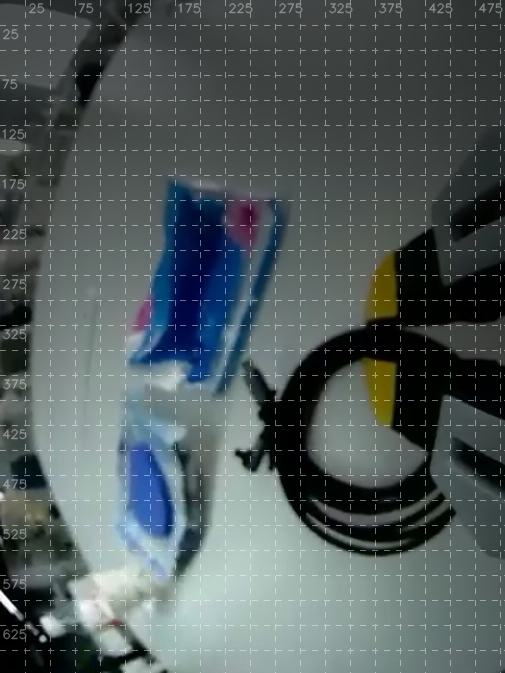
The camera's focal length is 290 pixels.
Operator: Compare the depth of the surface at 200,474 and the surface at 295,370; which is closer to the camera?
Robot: The surface at 295,370
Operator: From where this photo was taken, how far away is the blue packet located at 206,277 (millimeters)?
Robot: 187 mm
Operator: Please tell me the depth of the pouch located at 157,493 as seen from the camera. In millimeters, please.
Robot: 213 mm
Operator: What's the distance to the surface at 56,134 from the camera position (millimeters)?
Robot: 1816 mm
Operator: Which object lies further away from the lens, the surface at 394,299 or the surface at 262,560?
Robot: The surface at 262,560
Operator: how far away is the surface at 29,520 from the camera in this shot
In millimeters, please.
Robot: 2881 mm
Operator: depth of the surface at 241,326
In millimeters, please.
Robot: 176 mm
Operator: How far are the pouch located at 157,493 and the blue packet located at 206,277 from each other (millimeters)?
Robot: 181 mm
